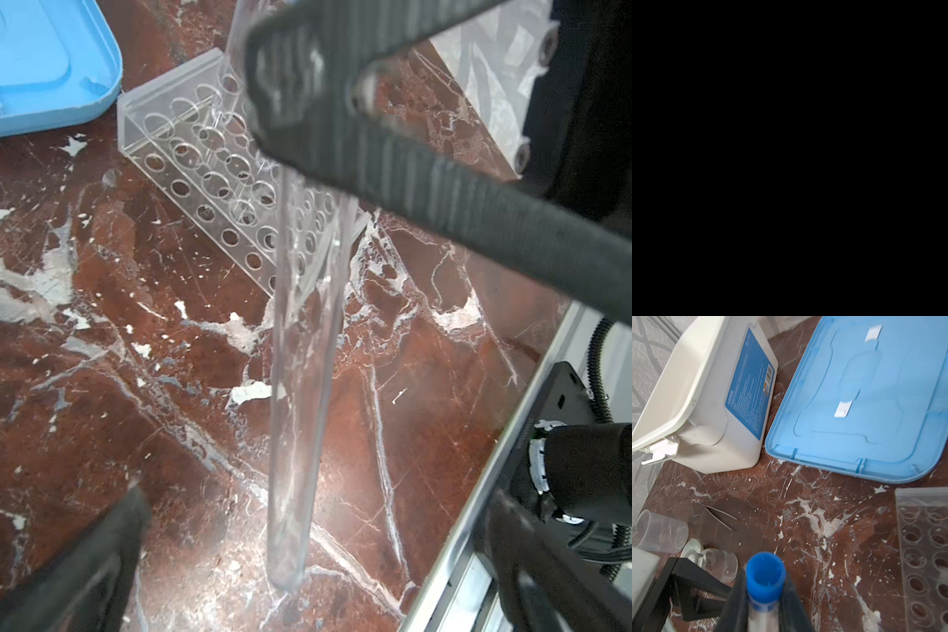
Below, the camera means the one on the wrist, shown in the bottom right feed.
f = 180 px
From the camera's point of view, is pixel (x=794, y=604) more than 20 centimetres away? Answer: No
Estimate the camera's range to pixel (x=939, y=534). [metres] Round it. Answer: Approx. 0.19 metres
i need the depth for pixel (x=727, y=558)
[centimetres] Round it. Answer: Approx. 27 centimetres
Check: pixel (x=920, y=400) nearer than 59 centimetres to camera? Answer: Yes
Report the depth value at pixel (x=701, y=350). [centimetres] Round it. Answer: Approx. 43 centimetres
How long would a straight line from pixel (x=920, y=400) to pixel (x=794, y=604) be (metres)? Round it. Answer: Approx. 0.27 metres
